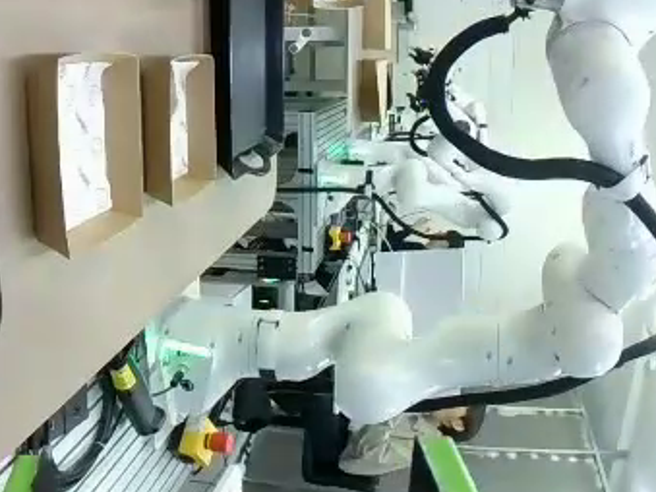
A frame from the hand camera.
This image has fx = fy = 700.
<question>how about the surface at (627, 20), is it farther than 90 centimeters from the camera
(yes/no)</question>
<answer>No.</answer>
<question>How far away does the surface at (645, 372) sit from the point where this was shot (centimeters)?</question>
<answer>413.8</answer>
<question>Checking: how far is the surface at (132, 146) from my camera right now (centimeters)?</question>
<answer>58.5</answer>
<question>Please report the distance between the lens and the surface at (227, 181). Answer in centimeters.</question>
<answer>92.4</answer>
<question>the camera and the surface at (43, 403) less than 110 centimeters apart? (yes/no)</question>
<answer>Yes.</answer>
